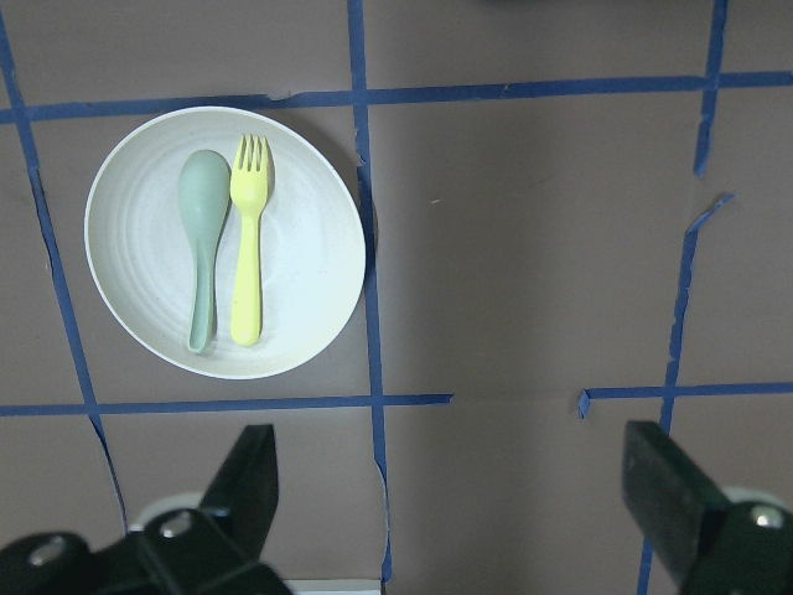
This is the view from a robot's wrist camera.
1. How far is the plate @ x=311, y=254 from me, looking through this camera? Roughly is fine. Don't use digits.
forty-four centimetres
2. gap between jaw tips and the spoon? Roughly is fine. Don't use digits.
thirty-two centimetres
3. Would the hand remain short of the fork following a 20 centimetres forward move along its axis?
yes
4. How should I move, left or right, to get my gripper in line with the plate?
left
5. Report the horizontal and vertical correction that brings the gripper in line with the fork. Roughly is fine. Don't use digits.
left: thirteen centimetres, up: two centimetres
